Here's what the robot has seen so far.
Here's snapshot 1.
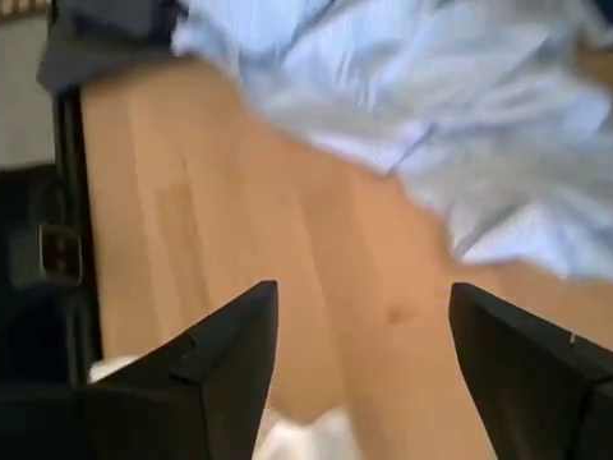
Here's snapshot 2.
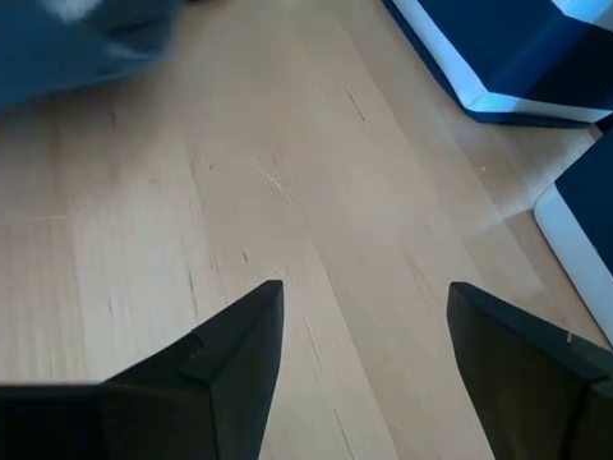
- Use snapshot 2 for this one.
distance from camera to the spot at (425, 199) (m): 0.244
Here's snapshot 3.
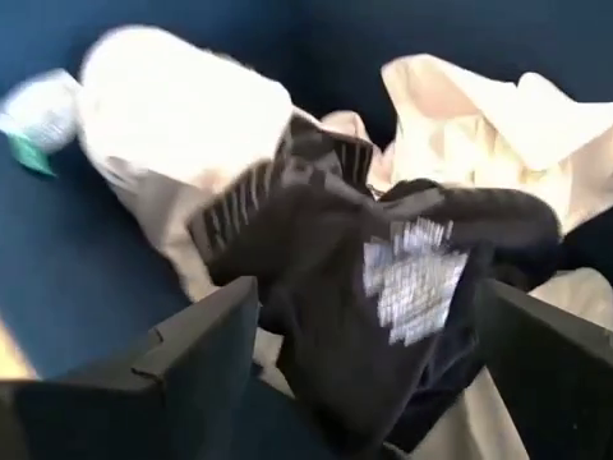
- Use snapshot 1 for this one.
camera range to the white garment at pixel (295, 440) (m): 0.315
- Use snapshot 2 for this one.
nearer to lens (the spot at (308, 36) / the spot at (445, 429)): spot at (445, 429)
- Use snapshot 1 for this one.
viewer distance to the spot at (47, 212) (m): 0.369
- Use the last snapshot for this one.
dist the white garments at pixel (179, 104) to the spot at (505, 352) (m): 0.190
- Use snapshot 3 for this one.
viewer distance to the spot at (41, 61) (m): 0.243
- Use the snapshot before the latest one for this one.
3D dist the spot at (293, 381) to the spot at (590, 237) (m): 0.200
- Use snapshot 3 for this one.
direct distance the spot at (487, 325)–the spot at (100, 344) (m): 0.140
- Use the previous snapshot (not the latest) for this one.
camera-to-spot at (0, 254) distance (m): 0.143
